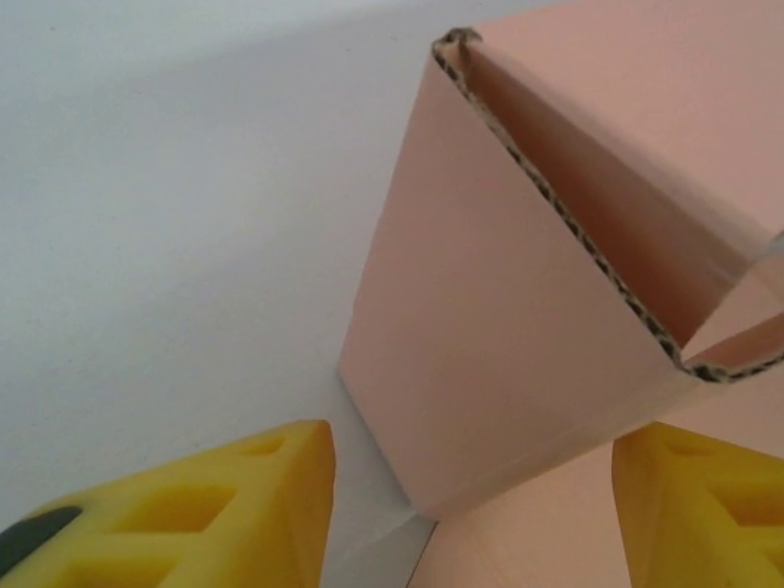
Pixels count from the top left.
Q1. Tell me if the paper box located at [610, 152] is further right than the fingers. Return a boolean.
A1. true

